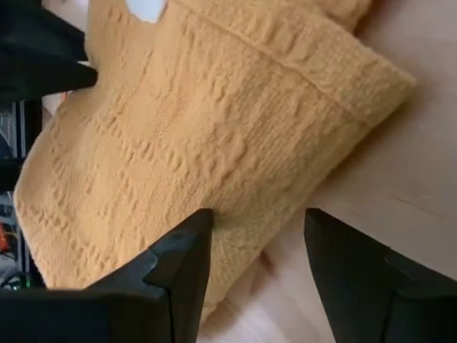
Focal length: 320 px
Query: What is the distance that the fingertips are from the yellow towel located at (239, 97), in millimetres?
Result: 43 millimetres
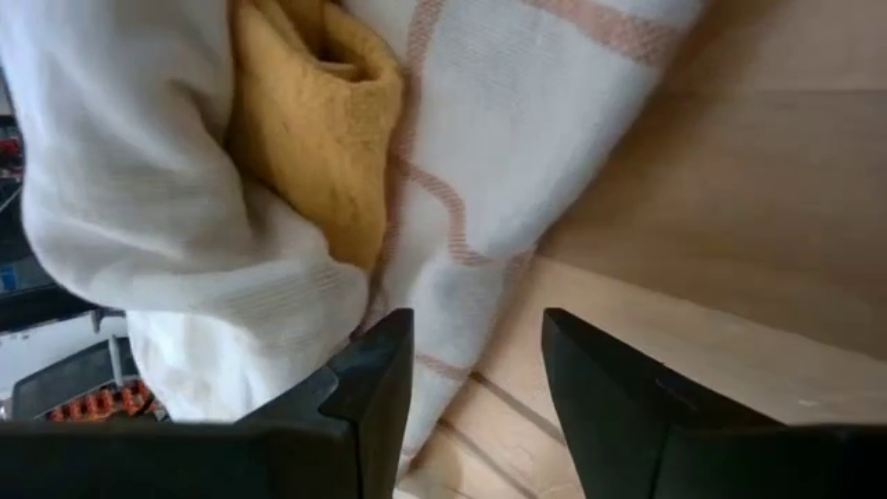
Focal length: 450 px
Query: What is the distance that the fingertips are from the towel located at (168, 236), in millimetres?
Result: 89 millimetres
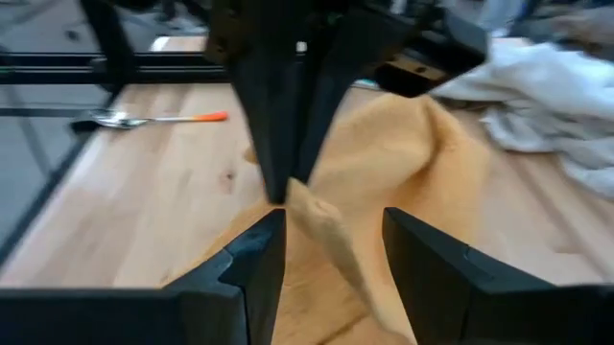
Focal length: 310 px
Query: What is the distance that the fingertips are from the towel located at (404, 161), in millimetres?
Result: 208 millimetres
